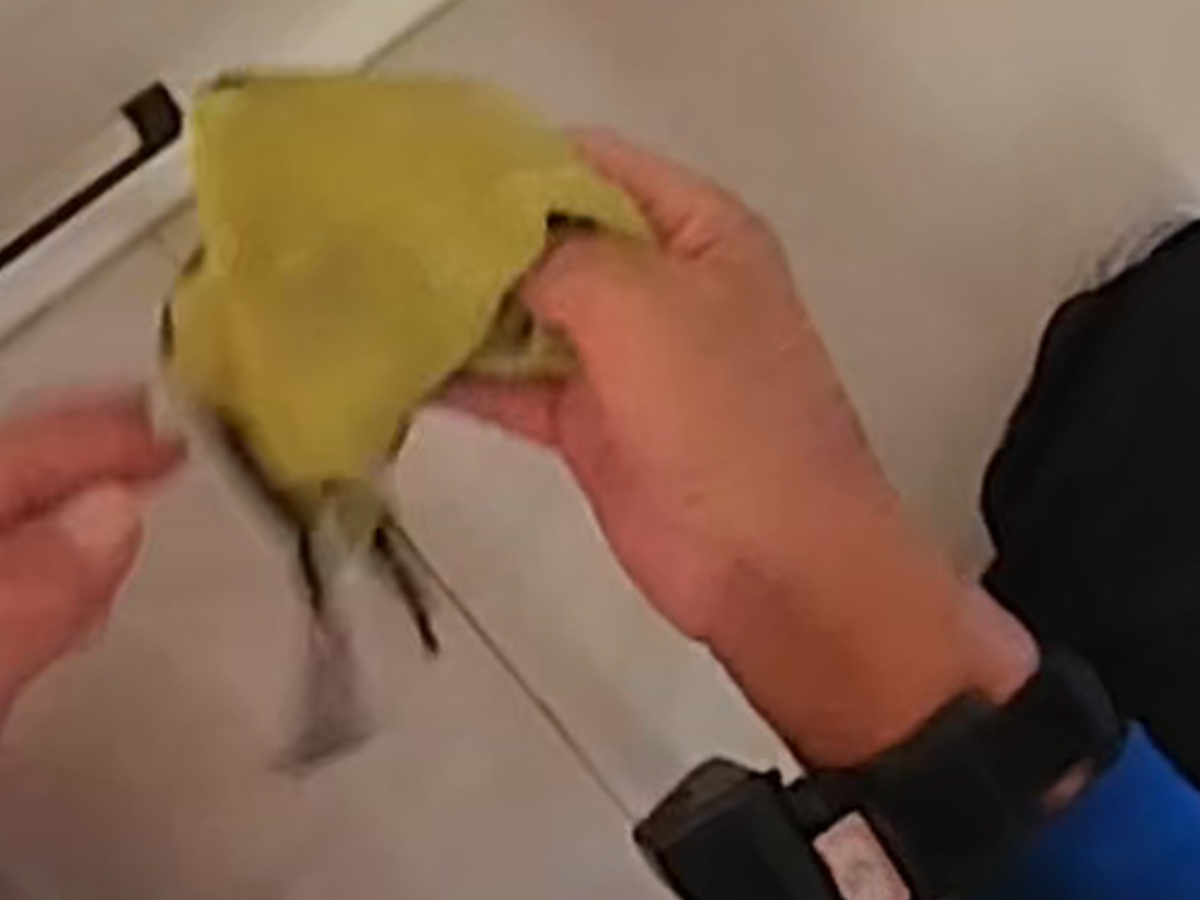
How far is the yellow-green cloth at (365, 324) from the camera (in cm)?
43.9
